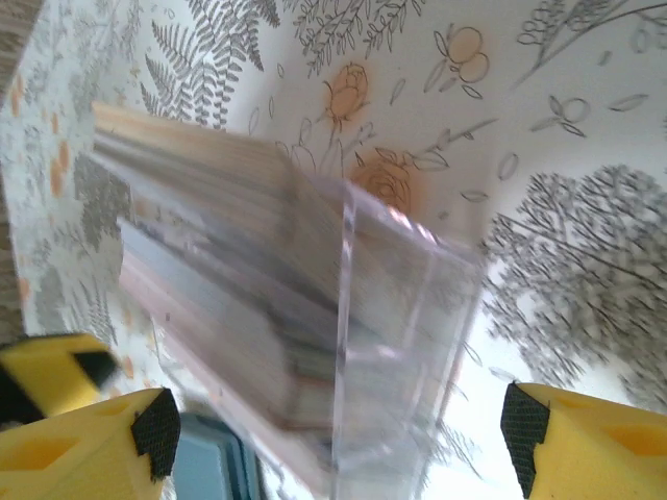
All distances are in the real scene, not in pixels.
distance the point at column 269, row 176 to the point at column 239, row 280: 31 millimeters.
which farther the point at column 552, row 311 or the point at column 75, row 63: The point at column 75, row 63.
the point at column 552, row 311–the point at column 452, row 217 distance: 38 millimeters.
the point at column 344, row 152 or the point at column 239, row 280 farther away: The point at column 344, row 152.
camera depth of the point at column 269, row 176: 64 millimeters.
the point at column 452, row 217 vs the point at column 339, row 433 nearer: The point at column 339, row 433.
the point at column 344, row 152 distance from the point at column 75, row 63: 313 millimeters.
